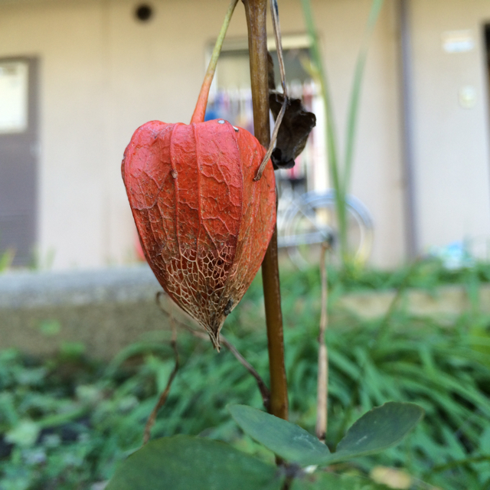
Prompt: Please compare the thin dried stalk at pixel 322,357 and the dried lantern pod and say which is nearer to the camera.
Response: dried lantern pod

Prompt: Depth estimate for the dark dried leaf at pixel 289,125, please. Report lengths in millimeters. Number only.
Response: 195

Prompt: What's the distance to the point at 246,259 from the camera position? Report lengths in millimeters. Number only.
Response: 177

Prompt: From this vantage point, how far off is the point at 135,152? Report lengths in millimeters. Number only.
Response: 176

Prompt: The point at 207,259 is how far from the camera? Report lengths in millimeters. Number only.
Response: 171

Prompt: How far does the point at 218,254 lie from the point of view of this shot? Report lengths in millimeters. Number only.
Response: 171

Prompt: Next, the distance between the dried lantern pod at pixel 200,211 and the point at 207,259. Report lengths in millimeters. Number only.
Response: 13

